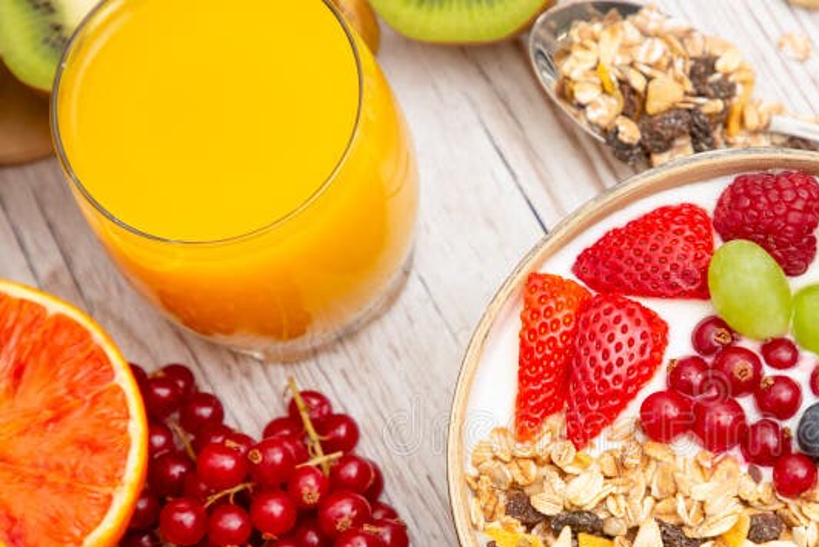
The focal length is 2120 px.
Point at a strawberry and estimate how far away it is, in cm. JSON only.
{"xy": [545, 349], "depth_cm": 48.7}
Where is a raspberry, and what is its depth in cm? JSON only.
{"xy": [773, 214], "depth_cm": 48.1}
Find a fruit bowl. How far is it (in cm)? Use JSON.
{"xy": [499, 390], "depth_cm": 49.6}
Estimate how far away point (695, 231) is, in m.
0.49
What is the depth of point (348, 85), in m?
0.49
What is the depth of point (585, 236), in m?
0.50
